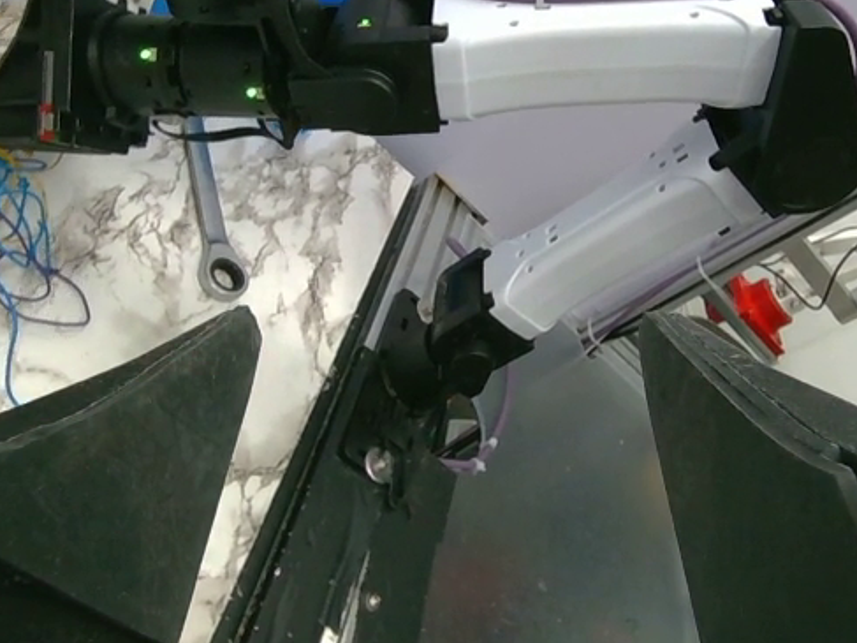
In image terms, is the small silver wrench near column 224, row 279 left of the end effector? yes
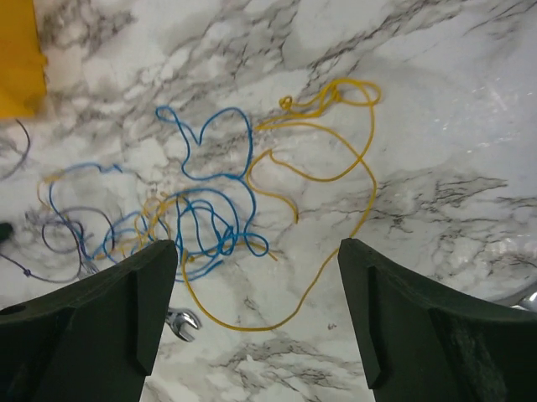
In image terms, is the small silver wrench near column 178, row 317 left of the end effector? yes
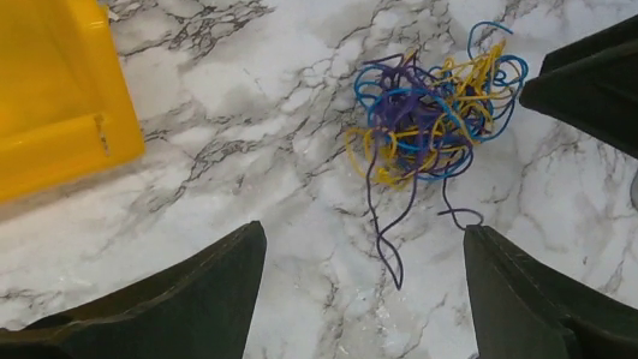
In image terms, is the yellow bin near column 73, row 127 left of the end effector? yes
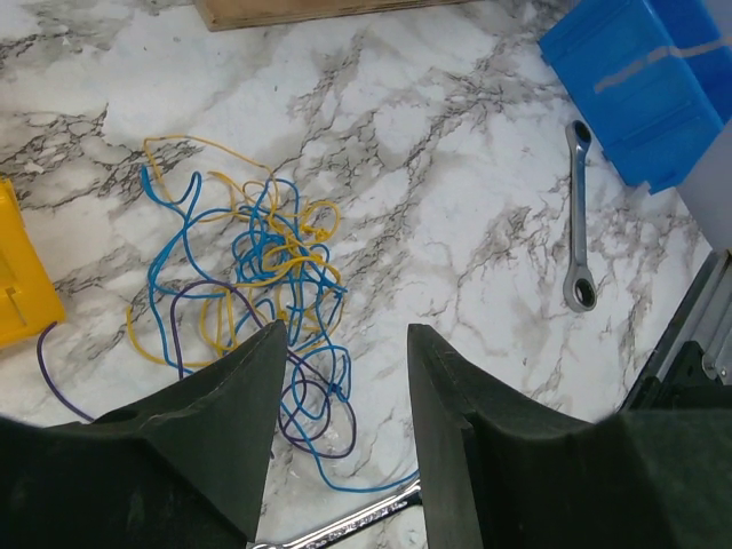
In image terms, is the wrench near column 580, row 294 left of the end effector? no
